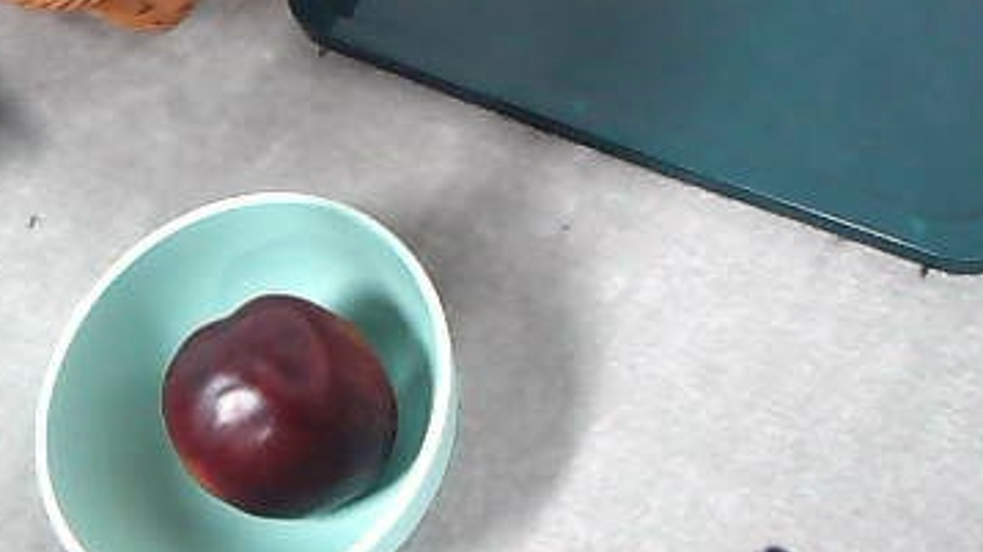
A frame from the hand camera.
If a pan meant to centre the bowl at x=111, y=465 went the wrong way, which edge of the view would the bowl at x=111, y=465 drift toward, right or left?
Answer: Left.
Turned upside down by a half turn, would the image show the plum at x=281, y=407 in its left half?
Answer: No.
